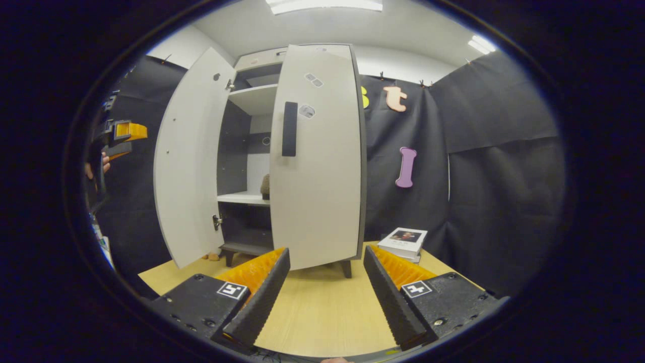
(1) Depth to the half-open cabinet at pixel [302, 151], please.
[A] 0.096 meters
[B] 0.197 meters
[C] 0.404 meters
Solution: C
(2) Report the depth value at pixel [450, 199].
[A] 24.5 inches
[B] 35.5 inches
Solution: B
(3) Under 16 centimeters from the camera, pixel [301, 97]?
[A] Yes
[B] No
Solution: B
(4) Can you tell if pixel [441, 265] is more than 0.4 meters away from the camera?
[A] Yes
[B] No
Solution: A
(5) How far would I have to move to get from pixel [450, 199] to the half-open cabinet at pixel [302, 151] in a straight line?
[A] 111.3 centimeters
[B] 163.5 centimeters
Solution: A
